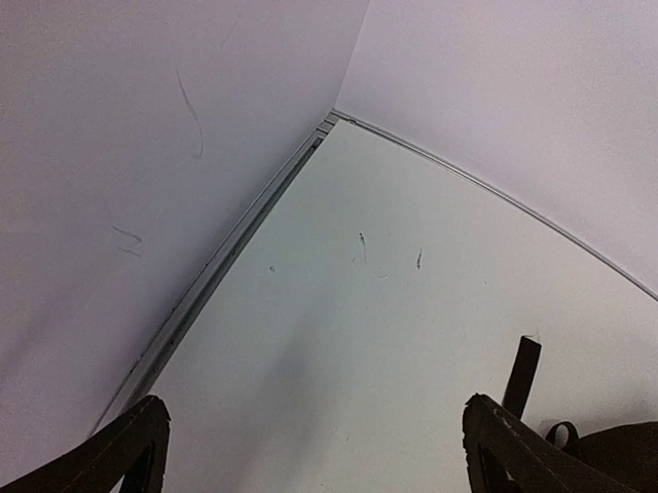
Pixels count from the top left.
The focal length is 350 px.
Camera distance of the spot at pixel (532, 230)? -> It's roughly 43.9 cm from the lens.
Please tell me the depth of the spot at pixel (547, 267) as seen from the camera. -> 39.8 cm from the camera.
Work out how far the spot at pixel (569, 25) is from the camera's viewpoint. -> Maybe 30.6 cm.
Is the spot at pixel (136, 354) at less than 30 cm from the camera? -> yes
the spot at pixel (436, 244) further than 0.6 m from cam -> no
